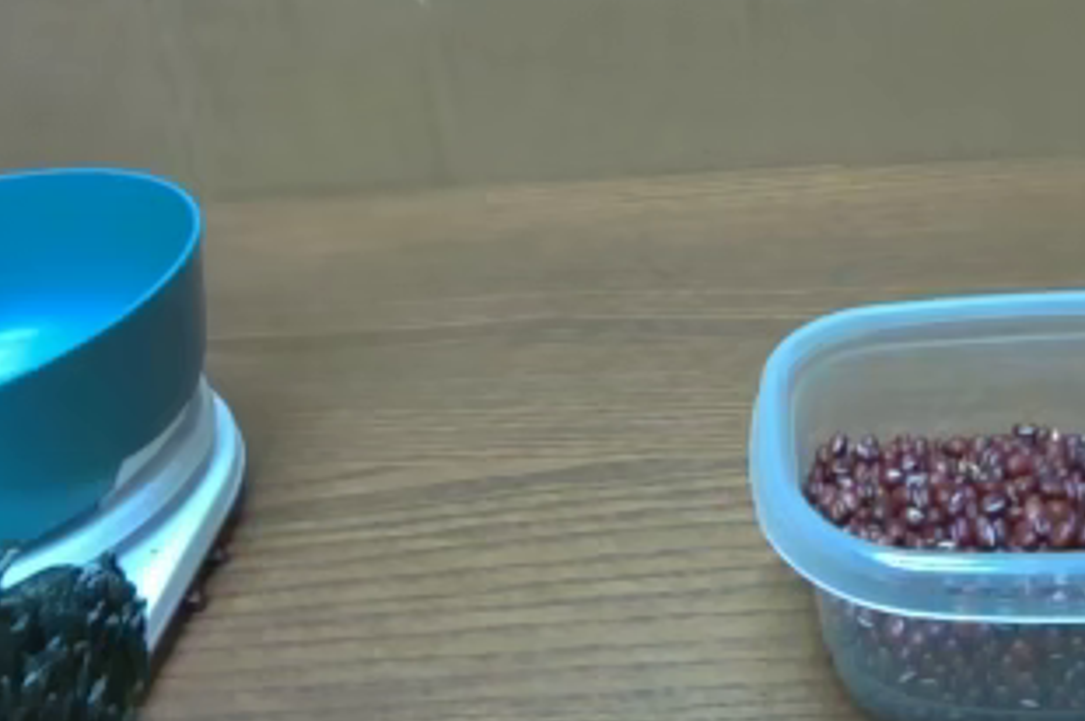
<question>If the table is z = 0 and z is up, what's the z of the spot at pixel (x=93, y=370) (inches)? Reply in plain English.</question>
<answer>Measured up from the table, the spot at pixel (x=93, y=370) is at 4 inches.</answer>
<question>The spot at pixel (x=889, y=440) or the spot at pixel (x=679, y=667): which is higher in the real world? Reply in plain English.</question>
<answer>Of the spot at pixel (x=889, y=440) and the spot at pixel (x=679, y=667), the spot at pixel (x=889, y=440) is higher.</answer>
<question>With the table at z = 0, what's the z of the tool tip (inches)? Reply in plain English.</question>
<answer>The fingertips are 7 inches off the table.</answer>
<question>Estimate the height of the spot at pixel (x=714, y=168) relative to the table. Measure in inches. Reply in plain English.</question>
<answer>Measured up from the table, the spot at pixel (x=714, y=168) is at 0 inches.</answer>
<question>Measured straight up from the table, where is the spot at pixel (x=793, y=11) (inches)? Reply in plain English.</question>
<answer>Relative to the table, the height of the spot at pixel (x=793, y=11) is 3 inches.</answer>
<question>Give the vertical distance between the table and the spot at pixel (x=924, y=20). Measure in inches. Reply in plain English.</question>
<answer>Relative to the table, the height of the spot at pixel (x=924, y=20) is 3 inches.</answer>
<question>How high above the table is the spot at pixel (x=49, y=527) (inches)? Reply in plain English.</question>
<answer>Measured up from the table, the spot at pixel (x=49, y=527) is at 2 inches.</answer>
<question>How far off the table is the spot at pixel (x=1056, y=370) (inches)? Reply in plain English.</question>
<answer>Measured up from the table, the spot at pixel (x=1056, y=370) is at 2 inches.</answer>
